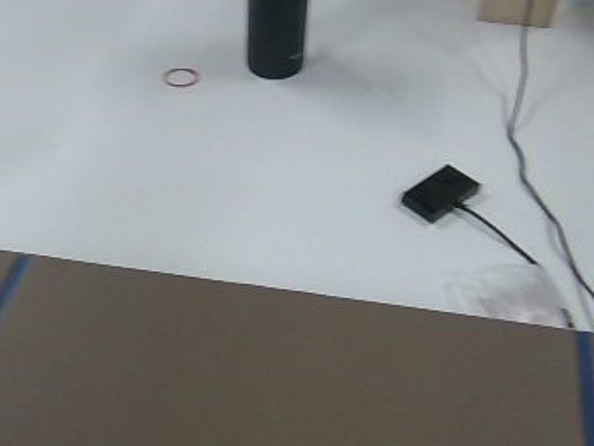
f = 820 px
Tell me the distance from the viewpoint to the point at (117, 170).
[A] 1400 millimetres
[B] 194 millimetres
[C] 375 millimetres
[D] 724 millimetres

[D]

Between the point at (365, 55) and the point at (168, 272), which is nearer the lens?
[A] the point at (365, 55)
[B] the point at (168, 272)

[B]

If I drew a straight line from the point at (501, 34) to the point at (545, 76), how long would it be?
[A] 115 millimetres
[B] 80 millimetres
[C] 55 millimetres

[B]

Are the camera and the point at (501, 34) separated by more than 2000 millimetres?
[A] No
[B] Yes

[A]

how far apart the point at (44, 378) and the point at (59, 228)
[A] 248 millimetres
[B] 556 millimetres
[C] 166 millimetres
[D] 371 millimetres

[C]

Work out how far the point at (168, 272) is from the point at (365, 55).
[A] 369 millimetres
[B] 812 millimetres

[A]

